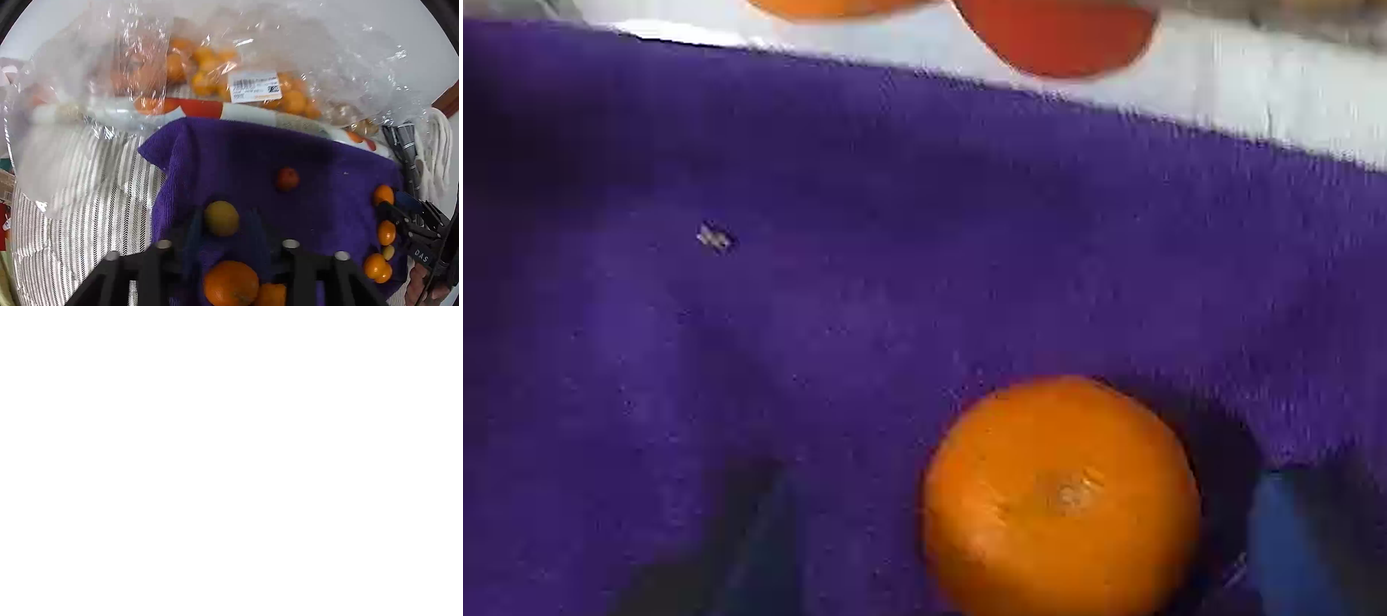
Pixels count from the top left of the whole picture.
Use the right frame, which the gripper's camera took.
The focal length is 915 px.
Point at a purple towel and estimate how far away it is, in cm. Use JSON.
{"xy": [715, 365], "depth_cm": 15.3}
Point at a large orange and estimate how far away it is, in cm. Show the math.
Position in the image: (1063, 511)
Endpoints: (925, 549), (1193, 482)
Span in the image = √((1193 − 925)² + (549 − 482)²) = 276 px
True span ≈ 3.8 cm
Distance from the camera = focal length × true span / span in the image = 915 × 3.8 / 276 = 12.6 cm
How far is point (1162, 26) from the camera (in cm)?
16.3
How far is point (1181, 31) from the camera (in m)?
0.162
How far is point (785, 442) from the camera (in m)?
0.145
